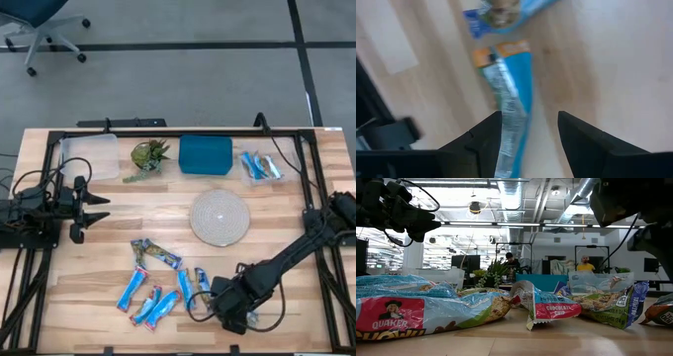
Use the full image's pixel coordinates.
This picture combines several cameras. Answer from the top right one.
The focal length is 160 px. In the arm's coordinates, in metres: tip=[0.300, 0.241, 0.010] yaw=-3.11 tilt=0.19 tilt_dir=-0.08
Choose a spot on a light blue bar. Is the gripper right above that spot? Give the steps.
Light blue bar: at (510, 107)
Where the gripper would land: (531, 117)
Offset right in the image ≈ -0.012 m
Offset up in the image ≈ 0.010 m
Image right, in the arm's axes = (cos(yaw), sin(yaw)) = (cos(-3.11), sin(-3.11)) = (-1.000, -0.032)
Image up, in the arm's axes = (-sin(yaw), cos(yaw)) = (0.032, -1.000)
Move = offset right × image right + offset up × image up = -0.012 × (-1.000, -0.032) + 0.010 × (0.032, -1.000) = (0.012, -0.010) m
New position = tip + move = (0.300, 0.241) + (0.012, -0.010) = (0.312, 0.231) m
Distance to move = √(0.012² + (-0.010)²) = 0.016 m
Lined up (within 0.02 m)? 0.016 < 0.02, so yes
